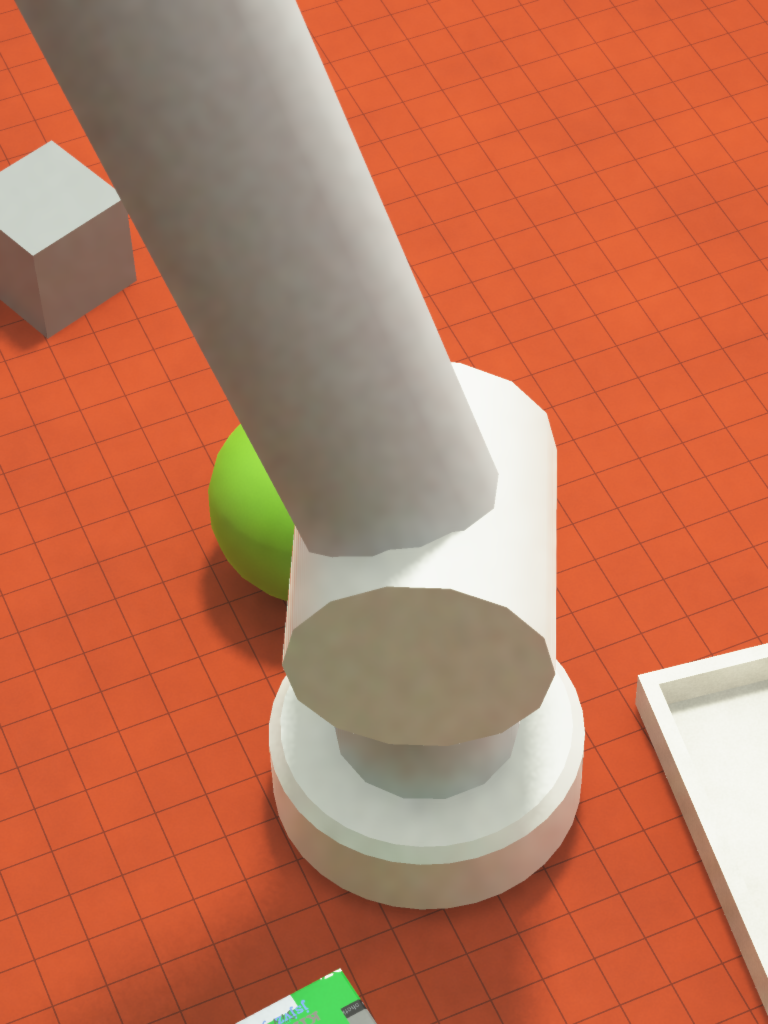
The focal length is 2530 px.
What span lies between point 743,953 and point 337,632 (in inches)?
7.33

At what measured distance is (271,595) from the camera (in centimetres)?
88.0

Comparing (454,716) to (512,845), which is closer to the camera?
(454,716)

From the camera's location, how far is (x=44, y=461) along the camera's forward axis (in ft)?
3.09

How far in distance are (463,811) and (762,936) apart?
0.10m

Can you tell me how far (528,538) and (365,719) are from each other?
7.4 cm

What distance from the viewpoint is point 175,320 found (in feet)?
3.23

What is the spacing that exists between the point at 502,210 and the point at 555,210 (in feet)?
0.07

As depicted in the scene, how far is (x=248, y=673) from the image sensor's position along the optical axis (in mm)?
877

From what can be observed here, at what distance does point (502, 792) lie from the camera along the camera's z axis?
0.80 metres

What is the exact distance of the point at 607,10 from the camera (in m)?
1.10

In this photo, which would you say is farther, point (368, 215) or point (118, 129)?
point (368, 215)

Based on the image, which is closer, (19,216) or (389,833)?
(389,833)

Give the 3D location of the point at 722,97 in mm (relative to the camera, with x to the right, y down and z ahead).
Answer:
(142, -174, 1061)

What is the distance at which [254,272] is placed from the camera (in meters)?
0.62

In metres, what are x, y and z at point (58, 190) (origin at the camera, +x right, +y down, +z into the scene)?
(-0.124, -0.123, 0.968)

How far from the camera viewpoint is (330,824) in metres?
0.80
